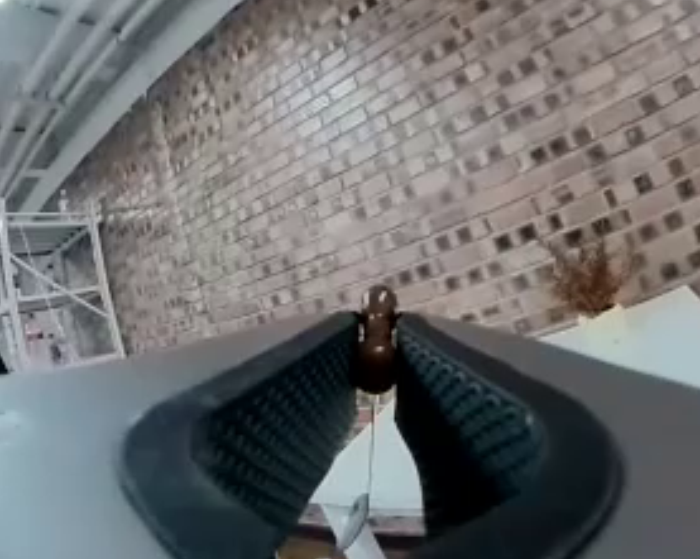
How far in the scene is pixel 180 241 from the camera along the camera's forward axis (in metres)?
1.83

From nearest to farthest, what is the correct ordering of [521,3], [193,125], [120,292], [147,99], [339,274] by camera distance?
[521,3] → [339,274] → [193,125] → [147,99] → [120,292]

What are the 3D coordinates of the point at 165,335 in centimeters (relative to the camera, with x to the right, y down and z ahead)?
(-96.6, 33.4, 204.9)

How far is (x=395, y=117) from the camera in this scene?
1114mm

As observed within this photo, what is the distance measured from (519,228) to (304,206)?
0.75 meters

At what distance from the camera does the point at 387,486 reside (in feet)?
2.39

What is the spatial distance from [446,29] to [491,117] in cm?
32.0

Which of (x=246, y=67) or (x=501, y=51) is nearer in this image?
(x=501, y=51)

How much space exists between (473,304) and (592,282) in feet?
1.32

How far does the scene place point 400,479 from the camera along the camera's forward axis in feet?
2.42

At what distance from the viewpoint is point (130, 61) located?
6.286ft

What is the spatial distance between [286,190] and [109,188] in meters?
1.52

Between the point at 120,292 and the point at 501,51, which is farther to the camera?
the point at 120,292

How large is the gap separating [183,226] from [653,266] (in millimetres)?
1855

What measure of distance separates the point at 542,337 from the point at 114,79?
2.68 metres

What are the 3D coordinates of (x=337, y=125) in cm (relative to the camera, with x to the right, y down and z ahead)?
(-4.9, -51.6, 123.2)

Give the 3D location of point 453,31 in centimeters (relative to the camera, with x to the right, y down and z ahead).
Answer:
(31.2, -72.1, 94.5)

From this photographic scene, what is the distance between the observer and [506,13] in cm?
84.8

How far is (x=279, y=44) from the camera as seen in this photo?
4.253ft

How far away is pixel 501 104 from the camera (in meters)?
0.94

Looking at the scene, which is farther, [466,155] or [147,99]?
[147,99]

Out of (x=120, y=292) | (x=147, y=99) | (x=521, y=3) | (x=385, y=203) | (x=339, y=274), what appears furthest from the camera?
(x=120, y=292)

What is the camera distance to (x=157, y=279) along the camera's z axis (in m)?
2.01
